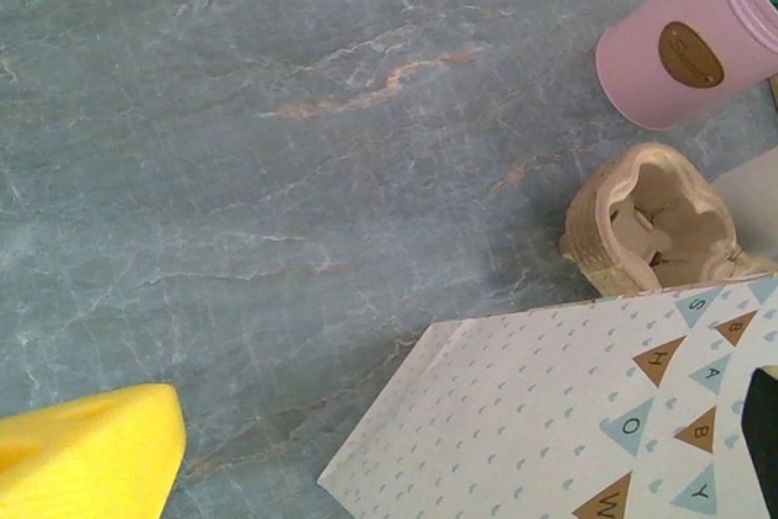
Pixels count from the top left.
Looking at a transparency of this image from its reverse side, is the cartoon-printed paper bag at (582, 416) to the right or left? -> left
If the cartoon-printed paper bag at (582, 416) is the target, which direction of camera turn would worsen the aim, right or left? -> left
